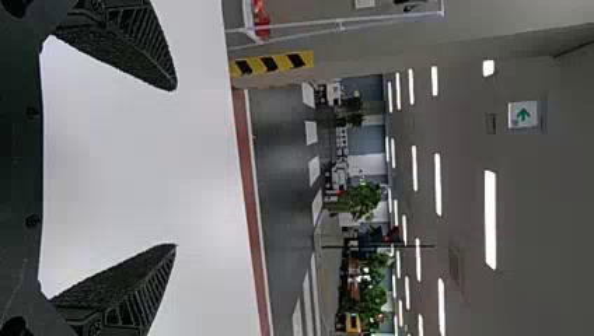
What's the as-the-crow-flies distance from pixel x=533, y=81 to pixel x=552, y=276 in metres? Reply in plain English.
roughly 1.8 metres

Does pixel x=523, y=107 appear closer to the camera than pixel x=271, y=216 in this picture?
yes

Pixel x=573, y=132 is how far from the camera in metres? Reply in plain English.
Its depth is about 2.3 metres.

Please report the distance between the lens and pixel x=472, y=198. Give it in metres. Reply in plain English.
The camera is 4.5 metres from pixel x=472, y=198.

